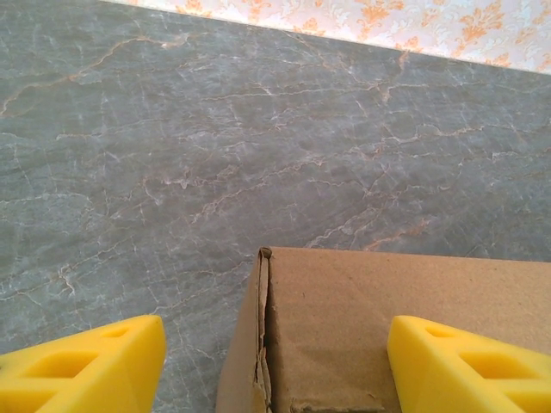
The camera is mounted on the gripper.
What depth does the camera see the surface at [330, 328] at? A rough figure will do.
10 cm.
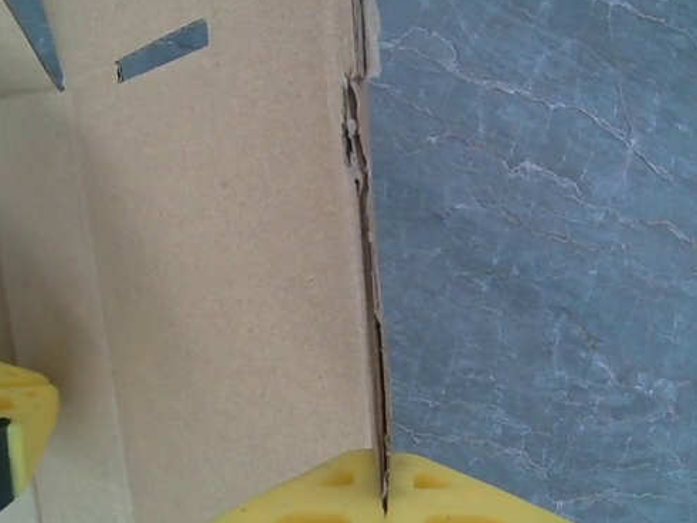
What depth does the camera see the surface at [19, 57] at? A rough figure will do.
24 cm.
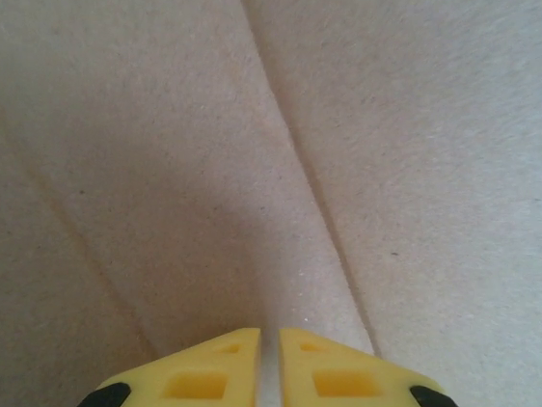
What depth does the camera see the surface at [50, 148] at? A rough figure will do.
9 cm.
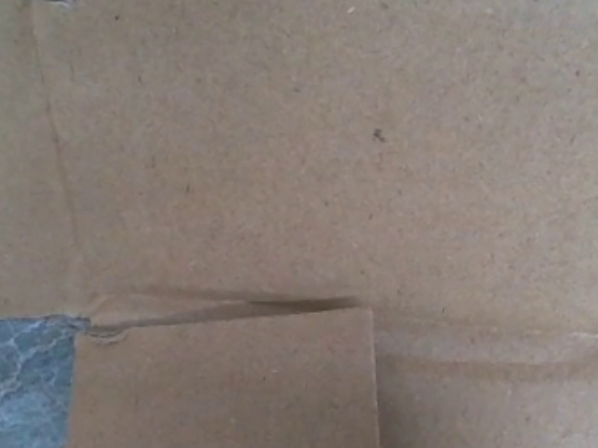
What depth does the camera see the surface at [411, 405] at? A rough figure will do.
11 cm.
